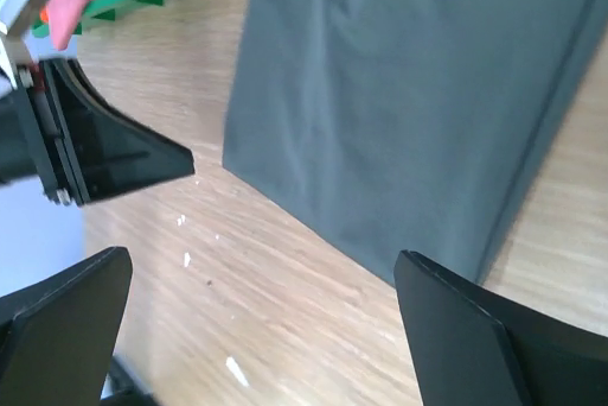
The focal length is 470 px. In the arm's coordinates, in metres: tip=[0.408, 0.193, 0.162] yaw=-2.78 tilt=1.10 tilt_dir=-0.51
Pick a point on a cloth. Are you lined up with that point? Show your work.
Cloth: pixel (417, 49)
Where the gripper would land if lowered vertically: (473, 216)
Error right in the picture ≈ -0.039 m
Error up in the picture ≈ 0.089 m
Picture right, in the arm's axes = (cos(yaw), sin(yaw)) = (cos(-2.78), sin(-2.78)) = (-0.935, -0.354)
Picture up, in the arm's axes = (-sin(yaw), cos(yaw)) = (0.354, -0.935)
Move = error right × picture right + error up × picture up = -0.039 × (-0.935, -0.354) + 0.089 × (0.354, -0.935) = (0.068, -0.069) m
Target = tip + move = (0.408, 0.193) + (0.068, -0.069) = (0.476, 0.124) m
Distance to move = √(0.068² + (-0.069)²) = 0.097 m
Lined up (within 0.02 m)? 0.097 ≥ 0.02, so no
